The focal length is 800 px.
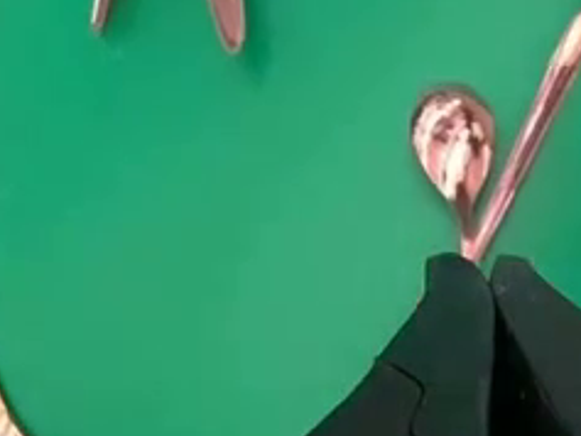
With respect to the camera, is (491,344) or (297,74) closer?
(491,344)

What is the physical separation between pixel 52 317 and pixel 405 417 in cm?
31.2

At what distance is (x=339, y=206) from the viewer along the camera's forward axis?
0.34m

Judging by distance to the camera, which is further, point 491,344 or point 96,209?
point 96,209

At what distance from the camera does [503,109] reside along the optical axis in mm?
328

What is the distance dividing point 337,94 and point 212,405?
140 millimetres

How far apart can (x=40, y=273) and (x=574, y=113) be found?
0.24 m

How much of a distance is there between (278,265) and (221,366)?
0.05 meters

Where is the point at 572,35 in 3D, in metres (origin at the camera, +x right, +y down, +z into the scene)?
(0.121, -0.078, 0.325)

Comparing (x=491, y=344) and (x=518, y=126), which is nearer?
(x=491, y=344)

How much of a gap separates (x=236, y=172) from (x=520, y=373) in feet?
0.91

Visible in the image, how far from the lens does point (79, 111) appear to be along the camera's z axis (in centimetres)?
37.0

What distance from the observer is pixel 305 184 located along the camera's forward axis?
0.34m

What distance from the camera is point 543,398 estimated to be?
0.07m

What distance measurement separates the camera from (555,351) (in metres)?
0.07

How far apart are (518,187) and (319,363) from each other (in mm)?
108

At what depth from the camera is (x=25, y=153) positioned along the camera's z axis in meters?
0.37

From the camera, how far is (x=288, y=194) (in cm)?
34.2

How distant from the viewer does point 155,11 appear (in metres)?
0.37

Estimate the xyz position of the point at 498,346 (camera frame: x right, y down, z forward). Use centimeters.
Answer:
(2.2, 1.4, 8.3)

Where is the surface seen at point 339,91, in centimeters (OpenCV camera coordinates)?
(2.2, -5.5, 34.6)
